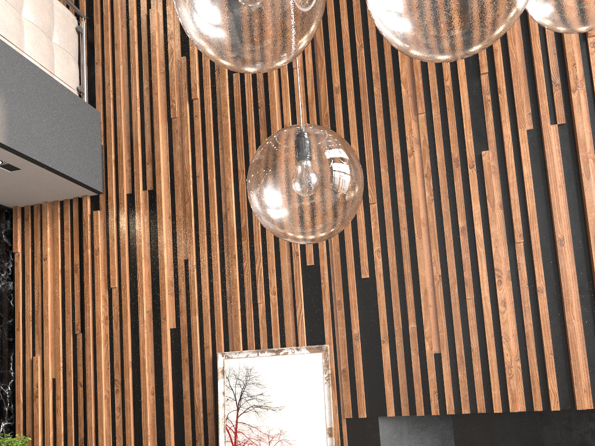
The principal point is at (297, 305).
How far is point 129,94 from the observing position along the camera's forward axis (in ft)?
12.0

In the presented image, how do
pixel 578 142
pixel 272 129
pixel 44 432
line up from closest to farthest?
pixel 578 142, pixel 272 129, pixel 44 432

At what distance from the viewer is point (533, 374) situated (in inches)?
111

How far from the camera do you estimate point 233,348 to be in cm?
328

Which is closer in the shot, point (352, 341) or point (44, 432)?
point (352, 341)

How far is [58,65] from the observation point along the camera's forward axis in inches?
134

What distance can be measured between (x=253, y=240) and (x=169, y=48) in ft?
5.03

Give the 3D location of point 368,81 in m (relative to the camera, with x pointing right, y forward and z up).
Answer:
(0.45, 3.23, 1.43)

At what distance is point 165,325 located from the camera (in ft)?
11.1

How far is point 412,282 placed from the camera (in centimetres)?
305

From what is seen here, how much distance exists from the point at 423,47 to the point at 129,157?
328 cm

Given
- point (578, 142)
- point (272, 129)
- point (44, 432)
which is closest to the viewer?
point (578, 142)

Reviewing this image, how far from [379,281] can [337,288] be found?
263 millimetres

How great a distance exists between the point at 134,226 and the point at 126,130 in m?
0.71

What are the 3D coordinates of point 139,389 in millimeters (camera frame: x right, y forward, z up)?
(-1065, 3434, -565)

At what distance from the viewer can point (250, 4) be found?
2.29 feet

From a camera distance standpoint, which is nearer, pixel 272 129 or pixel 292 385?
pixel 292 385

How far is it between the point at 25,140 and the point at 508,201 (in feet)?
9.25

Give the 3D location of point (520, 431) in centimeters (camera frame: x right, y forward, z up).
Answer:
(142, 324, -80)

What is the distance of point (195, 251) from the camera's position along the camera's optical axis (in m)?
3.42

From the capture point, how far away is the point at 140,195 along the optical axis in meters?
3.53

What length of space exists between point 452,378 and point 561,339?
0.63m

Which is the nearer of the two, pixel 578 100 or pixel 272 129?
pixel 578 100
